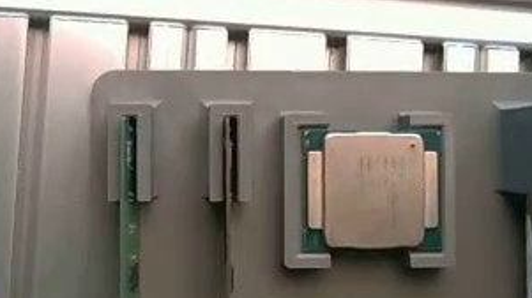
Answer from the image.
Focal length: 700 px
Quick check: the square silver processor wider than 5 cm? Return a boolean.
false
